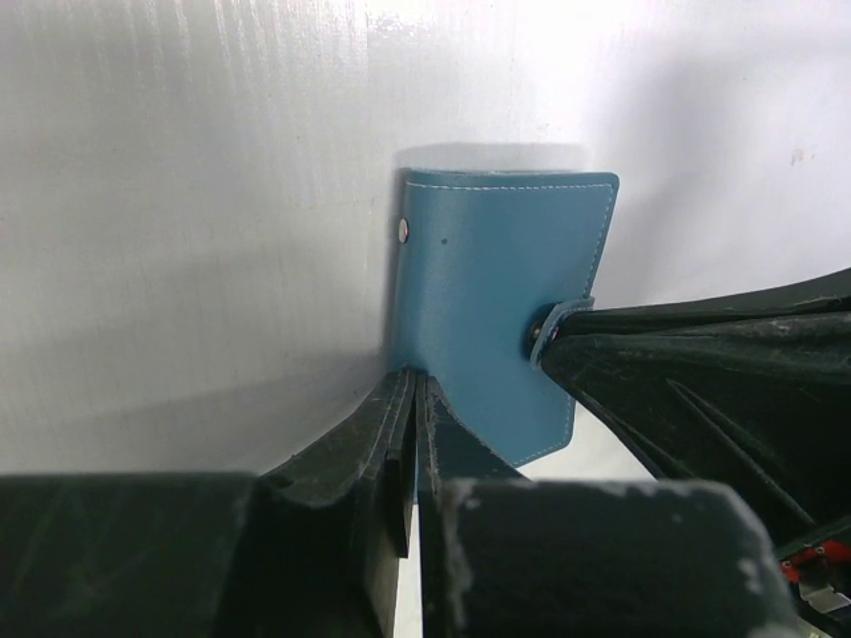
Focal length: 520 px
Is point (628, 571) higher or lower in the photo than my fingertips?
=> lower
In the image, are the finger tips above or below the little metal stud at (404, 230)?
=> below
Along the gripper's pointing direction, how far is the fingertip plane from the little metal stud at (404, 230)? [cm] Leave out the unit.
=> 2.6
